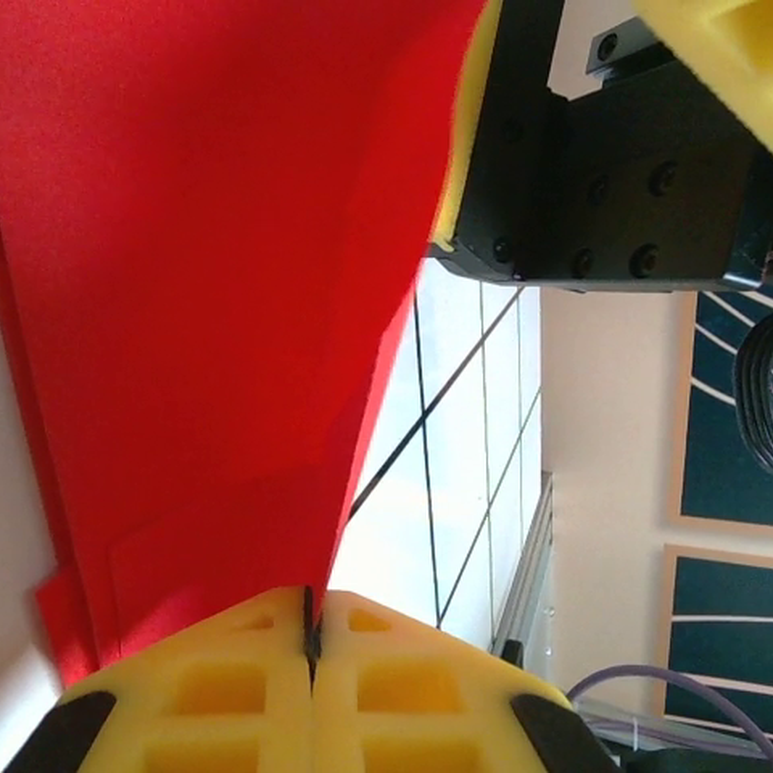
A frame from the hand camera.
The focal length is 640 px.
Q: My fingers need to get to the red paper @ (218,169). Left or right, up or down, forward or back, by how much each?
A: left by 14 mm; up by 59 mm; forward by 31 mm
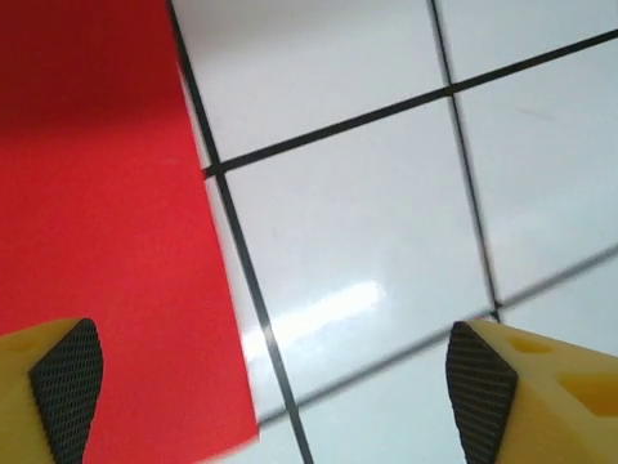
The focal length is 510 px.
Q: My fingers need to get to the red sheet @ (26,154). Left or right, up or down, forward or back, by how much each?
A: left by 77 mm; up by 2 mm; forward by 75 mm
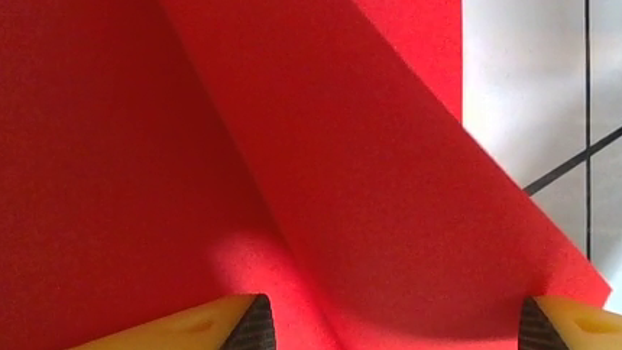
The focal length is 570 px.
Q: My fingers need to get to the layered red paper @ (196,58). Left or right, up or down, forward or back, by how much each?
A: left by 30 mm; up by 41 mm; forward by 12 mm
